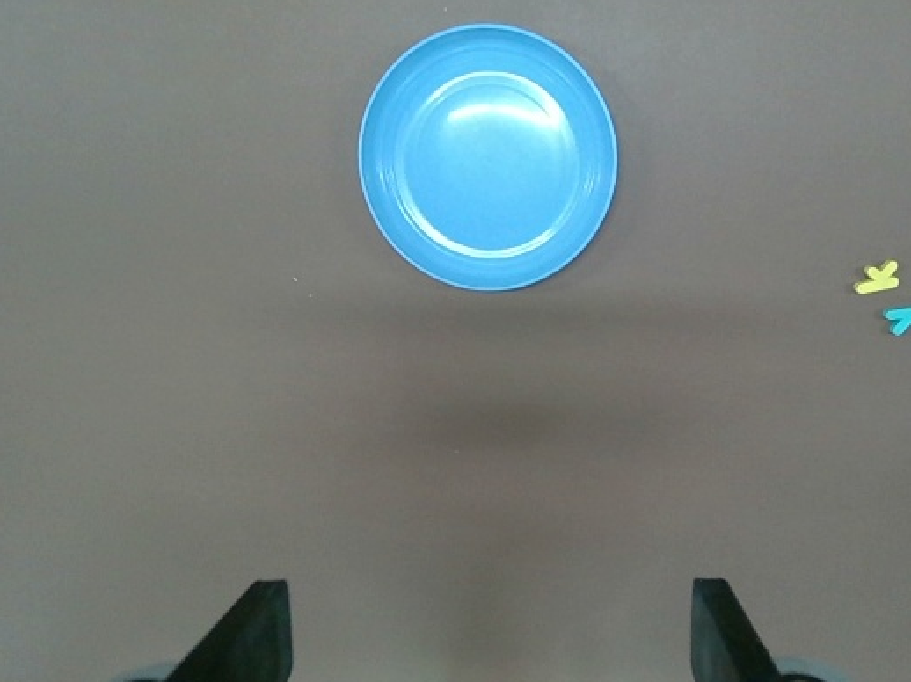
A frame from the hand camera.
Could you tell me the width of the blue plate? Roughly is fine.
0.20 m, roughly.
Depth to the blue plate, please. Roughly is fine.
Its depth is about 0.53 m.
